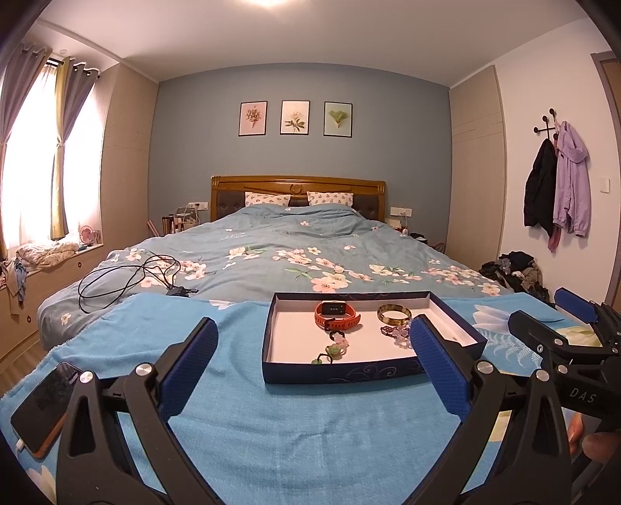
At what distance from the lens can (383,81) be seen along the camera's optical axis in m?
2.119

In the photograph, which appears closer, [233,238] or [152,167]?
[233,238]

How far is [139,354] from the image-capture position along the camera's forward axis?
0.732 feet

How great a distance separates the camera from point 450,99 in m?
2.129

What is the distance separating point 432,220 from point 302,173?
155.3cm

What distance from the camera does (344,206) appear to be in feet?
7.038

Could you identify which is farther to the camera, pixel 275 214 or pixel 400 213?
pixel 400 213

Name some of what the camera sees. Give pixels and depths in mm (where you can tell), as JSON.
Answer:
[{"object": "bright blue terry blanket", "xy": [311, 435], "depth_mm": 168}, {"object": "phone", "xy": [43, 407]}, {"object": "black cable", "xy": [128, 279]}]

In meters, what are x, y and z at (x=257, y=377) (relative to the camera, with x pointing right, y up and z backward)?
(-0.064, -0.145, -0.240)

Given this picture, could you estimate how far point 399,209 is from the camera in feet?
8.101

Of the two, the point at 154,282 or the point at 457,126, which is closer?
the point at 154,282

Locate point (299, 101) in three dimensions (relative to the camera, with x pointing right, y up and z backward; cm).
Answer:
(-14.5, 157.2, -217.9)

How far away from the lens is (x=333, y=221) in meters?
1.931

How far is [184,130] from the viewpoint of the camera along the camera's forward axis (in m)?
2.202

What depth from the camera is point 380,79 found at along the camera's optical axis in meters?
2.113

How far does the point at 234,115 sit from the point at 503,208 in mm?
2806

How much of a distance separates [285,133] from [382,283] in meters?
2.071

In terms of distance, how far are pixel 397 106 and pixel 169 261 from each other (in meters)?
2.607
